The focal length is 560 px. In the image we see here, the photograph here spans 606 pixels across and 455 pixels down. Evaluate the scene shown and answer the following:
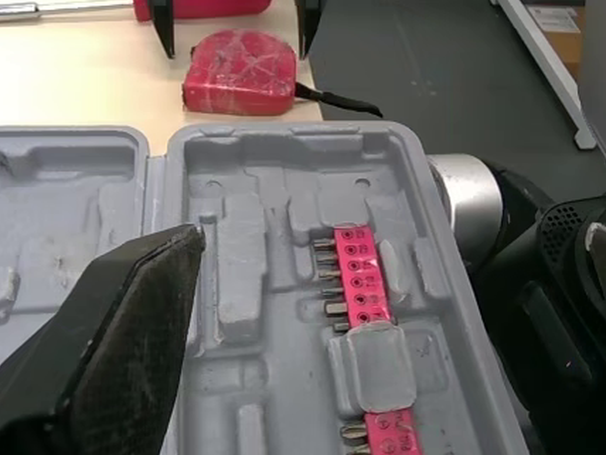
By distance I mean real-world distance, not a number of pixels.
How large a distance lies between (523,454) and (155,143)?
21.5cm

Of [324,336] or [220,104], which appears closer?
[324,336]

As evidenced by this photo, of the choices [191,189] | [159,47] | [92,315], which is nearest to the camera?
[92,315]

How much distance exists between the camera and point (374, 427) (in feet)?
0.62

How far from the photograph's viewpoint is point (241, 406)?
201 mm

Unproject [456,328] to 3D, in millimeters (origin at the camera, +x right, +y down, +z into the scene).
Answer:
(60, 39, 214)

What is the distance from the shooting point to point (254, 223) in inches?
9.28

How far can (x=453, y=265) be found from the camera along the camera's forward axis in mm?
226

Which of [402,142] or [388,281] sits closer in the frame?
[388,281]

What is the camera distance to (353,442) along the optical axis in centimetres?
19.5

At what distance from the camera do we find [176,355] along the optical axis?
0.288ft

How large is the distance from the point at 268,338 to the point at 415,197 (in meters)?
0.09

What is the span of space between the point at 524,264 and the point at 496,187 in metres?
0.07

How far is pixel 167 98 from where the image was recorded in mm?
307

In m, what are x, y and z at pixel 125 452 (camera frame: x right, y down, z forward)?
(-0.021, 0.027, 0.070)

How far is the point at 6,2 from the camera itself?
35.5cm

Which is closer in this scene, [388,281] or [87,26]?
[388,281]

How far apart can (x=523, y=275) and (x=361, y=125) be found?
0.11 metres

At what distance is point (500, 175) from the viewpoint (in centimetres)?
34.1

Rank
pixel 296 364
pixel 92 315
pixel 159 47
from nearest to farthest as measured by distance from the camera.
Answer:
1. pixel 92 315
2. pixel 296 364
3. pixel 159 47

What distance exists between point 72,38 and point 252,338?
229mm

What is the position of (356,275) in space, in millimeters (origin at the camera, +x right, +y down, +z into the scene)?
(22, 19, 224)

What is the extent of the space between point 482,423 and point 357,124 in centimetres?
14.5
